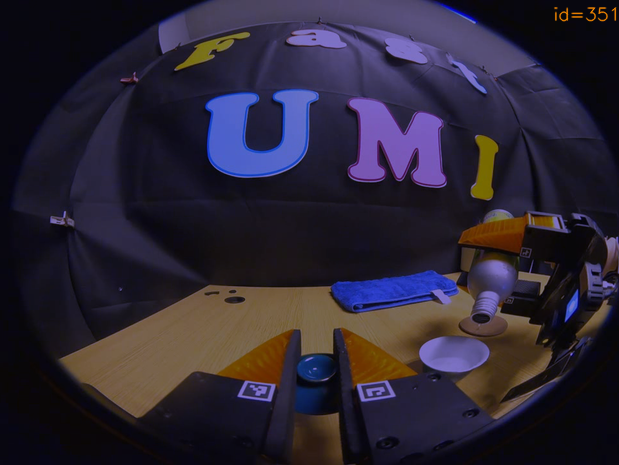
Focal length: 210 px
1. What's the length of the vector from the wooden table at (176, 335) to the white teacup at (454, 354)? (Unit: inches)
16.2
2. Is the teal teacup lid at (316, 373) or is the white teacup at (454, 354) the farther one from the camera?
white teacup
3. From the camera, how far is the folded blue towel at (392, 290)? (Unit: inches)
19.0
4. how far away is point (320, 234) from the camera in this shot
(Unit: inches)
23.7
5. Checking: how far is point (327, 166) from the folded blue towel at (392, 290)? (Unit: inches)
16.7
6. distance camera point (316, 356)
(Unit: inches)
4.2
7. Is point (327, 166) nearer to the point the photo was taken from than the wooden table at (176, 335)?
No
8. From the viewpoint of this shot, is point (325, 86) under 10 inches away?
No
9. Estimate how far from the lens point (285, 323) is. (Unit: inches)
14.5
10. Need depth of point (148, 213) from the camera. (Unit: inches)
20.2
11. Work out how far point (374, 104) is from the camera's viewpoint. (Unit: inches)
20.3
